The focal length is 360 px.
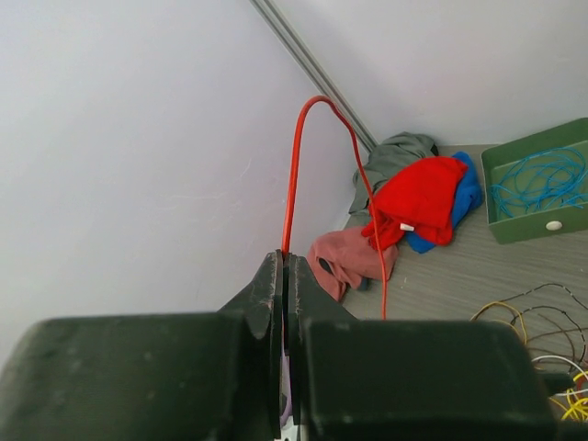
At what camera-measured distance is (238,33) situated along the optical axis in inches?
30.90

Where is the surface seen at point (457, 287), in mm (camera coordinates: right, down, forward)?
(300, 124, 664)

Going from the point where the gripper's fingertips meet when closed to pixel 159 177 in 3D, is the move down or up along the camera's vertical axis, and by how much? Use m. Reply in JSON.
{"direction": "up", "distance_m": 0.104}

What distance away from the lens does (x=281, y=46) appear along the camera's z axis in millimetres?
849

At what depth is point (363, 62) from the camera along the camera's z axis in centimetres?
80.2

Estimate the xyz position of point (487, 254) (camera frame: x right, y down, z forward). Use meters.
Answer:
(0.355, 0.065, 0.662)

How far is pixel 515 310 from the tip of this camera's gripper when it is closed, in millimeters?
573

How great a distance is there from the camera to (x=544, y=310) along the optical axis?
55.1 cm

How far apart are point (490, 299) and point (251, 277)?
0.524 m

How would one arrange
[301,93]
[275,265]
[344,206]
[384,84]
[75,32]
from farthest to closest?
[344,206]
[301,93]
[384,84]
[75,32]
[275,265]

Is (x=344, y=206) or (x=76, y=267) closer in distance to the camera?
(x=76, y=267)

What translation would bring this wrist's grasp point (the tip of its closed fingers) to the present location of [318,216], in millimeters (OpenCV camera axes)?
(66, -28, 838)

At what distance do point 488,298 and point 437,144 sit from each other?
43.2 cm

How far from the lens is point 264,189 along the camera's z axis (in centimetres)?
87.8

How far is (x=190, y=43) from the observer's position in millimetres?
729

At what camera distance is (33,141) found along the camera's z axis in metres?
0.603

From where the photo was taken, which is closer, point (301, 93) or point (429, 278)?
point (429, 278)

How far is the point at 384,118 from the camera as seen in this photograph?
93.3cm

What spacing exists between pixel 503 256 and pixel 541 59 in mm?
335

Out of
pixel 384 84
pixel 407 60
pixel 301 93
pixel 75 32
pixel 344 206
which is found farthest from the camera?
pixel 344 206

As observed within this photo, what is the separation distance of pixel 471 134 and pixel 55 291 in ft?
3.002

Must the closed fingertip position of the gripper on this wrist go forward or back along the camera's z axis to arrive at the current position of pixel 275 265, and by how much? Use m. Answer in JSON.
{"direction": "back", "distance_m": 0.024}

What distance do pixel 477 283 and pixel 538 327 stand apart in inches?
4.77

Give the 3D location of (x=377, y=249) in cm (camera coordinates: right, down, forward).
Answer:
(18.0, 6.5, 79.4)

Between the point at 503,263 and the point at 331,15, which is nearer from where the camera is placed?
the point at 503,263

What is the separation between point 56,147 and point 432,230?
71.9 centimetres

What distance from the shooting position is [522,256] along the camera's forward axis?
61.8 centimetres
